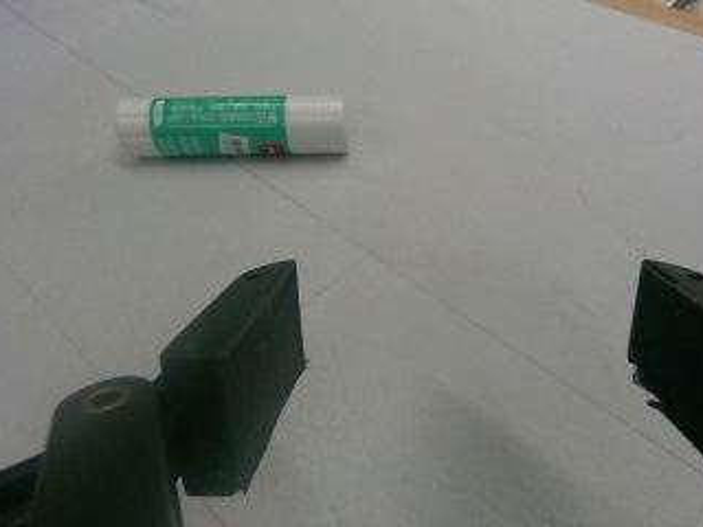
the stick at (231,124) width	2.4cm
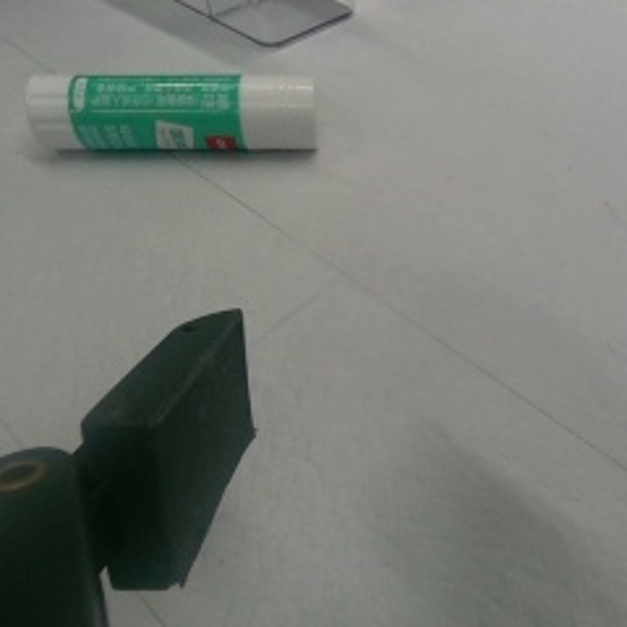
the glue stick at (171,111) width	2.5cm
